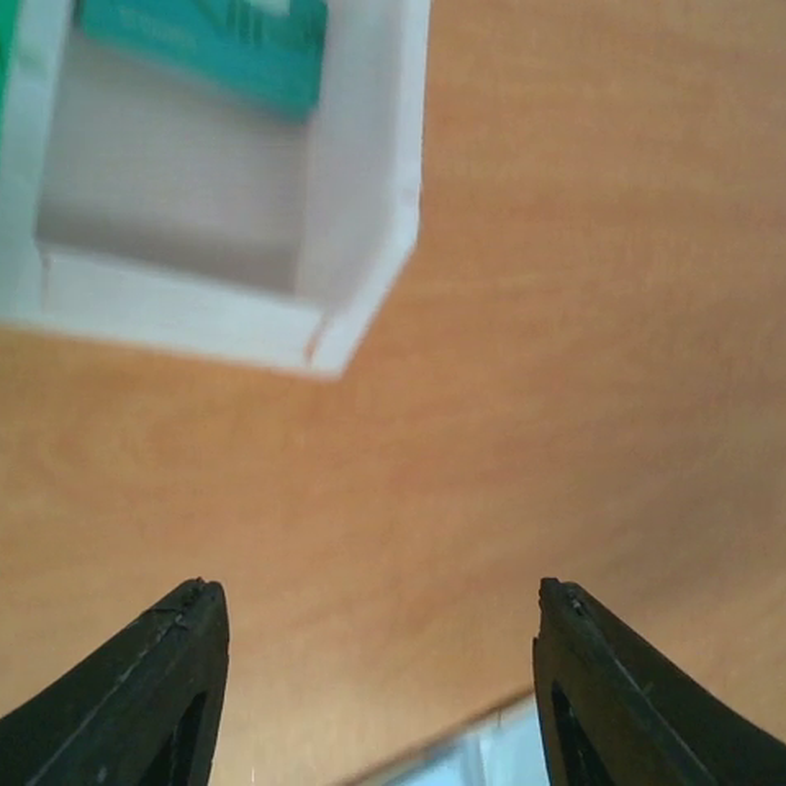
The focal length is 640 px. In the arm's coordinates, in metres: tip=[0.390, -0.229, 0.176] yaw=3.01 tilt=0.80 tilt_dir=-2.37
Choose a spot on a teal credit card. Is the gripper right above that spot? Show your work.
Teal credit card: pixel (262, 53)
Where the gripper would land: (145, 535)
Gap right in the picture ≈ 0.029 m
Gap up in the picture ≈ 0.190 m
Picture right, in the arm's axes = (cos(yaw), sin(yaw)) = (cos(3.01), sin(3.01)) = (-0.991, 0.131)
Picture up, in the arm's axes = (-sin(yaw), cos(yaw)) = (-0.131, -0.991)
Move = gap right * picture right + gap up * picture up = 0.029 * (-0.991, 0.131) + 0.190 * (-0.131, -0.991) = (-0.054, -0.184) m
New position = tip + move = (0.390, -0.229) + (-0.054, -0.184) = (0.336, -0.413) m
Distance to move = sqrt((-0.054)^2 + (-0.184)^2) = 0.192 m
Lined up (within 0.02 m)? 0.192 >= 0.02, so no
